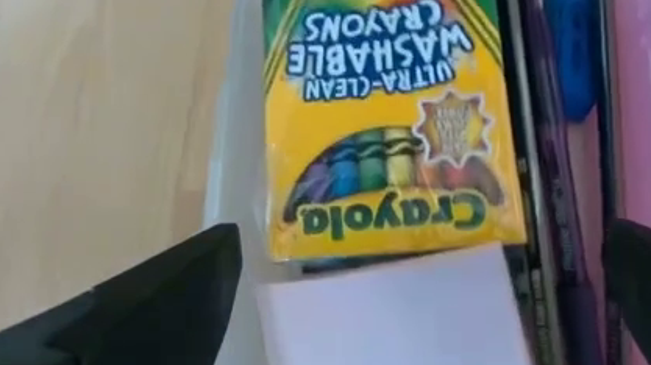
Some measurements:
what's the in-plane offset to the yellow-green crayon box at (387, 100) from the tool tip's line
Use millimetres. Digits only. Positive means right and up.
(-9, 21)
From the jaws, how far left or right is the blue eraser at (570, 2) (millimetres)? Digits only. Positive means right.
54
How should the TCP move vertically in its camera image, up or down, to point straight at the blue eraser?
up
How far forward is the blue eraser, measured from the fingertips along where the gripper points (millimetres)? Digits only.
87
